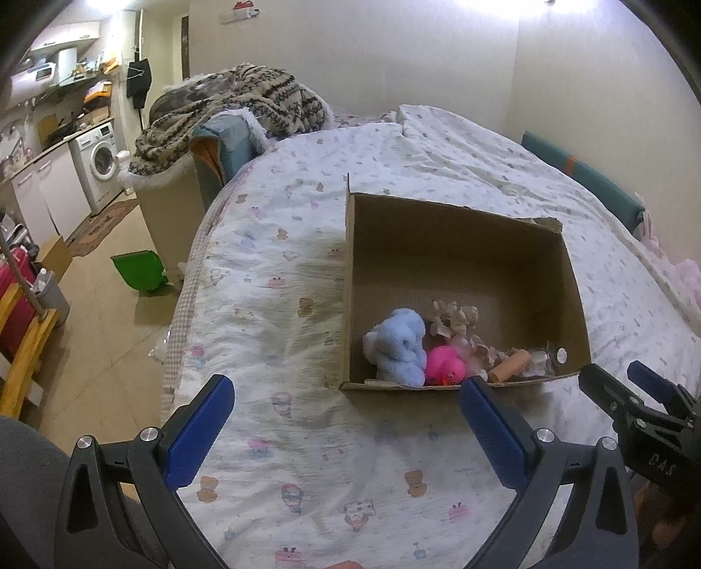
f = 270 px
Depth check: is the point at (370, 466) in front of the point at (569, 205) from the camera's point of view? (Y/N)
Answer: Y
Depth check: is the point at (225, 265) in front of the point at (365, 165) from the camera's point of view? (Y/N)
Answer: Y
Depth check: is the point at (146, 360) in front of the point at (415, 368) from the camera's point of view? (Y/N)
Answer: N
